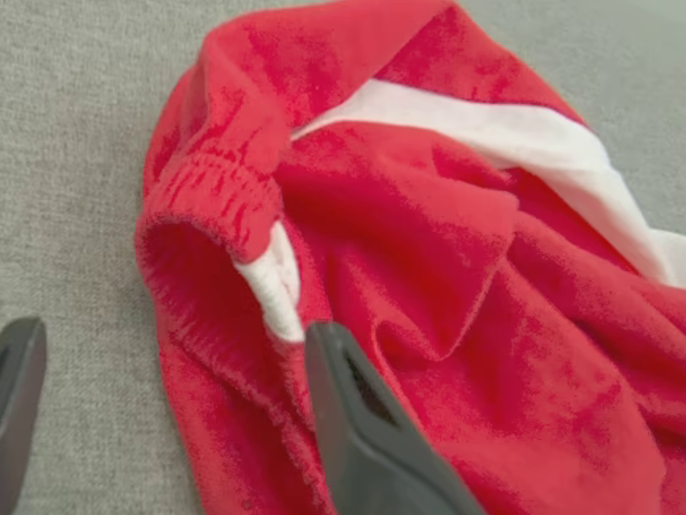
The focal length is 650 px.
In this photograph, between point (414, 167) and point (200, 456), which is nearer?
point (200, 456)

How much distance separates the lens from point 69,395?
0.130 meters

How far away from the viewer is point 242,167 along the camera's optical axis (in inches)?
4.69

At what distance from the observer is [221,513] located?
13.1cm

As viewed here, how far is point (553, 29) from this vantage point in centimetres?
36.3

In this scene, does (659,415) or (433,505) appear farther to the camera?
(659,415)

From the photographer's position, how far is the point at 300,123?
171mm

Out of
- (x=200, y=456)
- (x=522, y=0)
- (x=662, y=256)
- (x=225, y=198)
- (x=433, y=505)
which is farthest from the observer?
(x=522, y=0)

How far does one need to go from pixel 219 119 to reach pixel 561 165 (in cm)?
11.8

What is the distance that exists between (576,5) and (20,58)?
33.3 cm

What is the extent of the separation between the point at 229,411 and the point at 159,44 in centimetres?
12.3

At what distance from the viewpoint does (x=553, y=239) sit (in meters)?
0.172

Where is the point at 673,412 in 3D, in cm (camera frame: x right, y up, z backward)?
(7.7, -3.8, -17.7)

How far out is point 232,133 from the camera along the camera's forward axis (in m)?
0.124

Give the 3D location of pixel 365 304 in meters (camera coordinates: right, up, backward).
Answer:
(0.005, -0.011, -0.156)

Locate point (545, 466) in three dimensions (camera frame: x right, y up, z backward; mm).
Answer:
(43, -46, -154)

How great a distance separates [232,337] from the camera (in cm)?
13.6

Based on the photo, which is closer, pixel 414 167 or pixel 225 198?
pixel 225 198

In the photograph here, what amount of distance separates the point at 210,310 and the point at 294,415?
28mm

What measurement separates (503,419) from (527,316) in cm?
2.5

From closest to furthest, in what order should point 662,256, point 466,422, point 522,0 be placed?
point 466,422 → point 662,256 → point 522,0

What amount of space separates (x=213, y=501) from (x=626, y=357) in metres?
0.106

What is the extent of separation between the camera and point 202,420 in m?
0.137
